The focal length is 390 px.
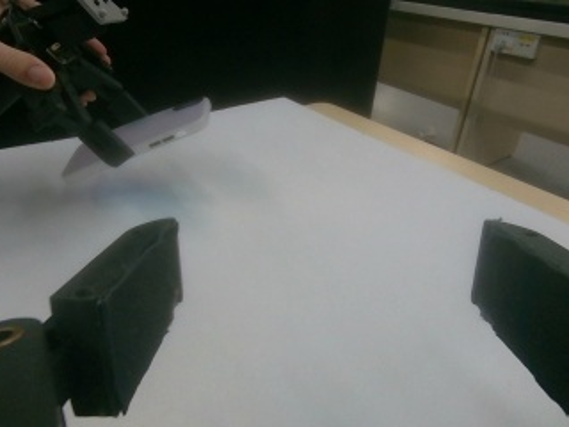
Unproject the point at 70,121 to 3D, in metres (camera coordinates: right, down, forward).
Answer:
(-0.169, -0.072, 0.307)

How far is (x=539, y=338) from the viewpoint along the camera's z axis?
3.05 inches

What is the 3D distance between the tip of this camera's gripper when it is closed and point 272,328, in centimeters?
16.6

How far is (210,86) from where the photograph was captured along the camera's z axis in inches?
52.21

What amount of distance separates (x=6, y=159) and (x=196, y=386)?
397 mm

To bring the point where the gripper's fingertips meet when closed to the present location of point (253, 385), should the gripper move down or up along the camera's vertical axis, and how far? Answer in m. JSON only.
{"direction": "down", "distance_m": 0.094}

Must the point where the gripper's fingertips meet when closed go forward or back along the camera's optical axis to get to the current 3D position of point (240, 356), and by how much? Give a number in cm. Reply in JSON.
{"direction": "forward", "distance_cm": 13.0}

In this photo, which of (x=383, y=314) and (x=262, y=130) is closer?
(x=383, y=314)

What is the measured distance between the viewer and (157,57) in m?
1.16

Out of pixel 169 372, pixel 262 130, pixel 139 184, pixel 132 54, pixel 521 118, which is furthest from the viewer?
pixel 521 118

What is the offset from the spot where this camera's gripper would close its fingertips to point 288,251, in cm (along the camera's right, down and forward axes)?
(-0.7, 2.6, 21.9)

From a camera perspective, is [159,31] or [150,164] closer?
[150,164]

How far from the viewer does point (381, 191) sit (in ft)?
1.38

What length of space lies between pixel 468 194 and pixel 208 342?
1.051 feet

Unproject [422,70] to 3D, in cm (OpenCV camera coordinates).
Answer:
(64.4, -66.7, 178.3)

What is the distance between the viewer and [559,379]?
0.07m

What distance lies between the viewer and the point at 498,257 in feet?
0.29

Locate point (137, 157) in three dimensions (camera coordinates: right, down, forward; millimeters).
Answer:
(-177, -68, 471)

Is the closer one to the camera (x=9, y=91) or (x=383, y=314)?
(x=383, y=314)

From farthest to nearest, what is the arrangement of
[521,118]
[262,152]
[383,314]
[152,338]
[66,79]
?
[521,118], [262,152], [66,79], [383,314], [152,338]

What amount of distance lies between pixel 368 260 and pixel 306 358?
11.1 cm

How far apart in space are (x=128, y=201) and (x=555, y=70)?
159.0cm

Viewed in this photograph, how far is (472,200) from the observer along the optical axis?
1.346ft

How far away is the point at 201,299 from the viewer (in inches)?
11.09

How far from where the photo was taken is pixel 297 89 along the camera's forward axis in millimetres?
1615

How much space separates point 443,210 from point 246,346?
0.823 ft

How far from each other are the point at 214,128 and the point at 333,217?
26.1 cm
